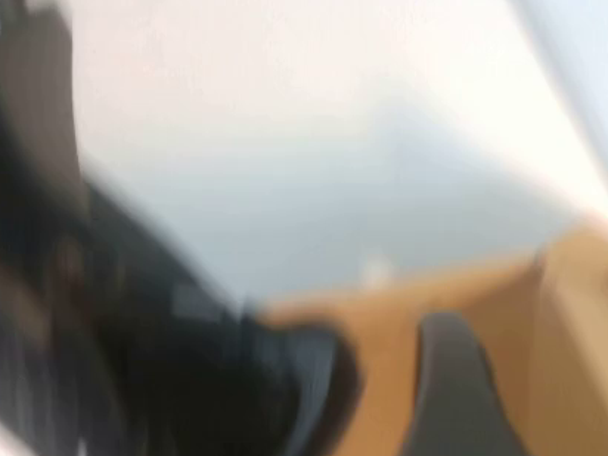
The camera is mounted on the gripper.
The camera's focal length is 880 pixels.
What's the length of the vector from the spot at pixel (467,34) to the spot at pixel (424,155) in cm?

13.5

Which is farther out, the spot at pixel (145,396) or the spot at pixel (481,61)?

spot at pixel (481,61)

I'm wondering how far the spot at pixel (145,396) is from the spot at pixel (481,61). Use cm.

56.4

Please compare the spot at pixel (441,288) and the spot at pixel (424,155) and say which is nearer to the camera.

spot at pixel (441,288)

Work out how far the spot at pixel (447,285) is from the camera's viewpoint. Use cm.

48.4

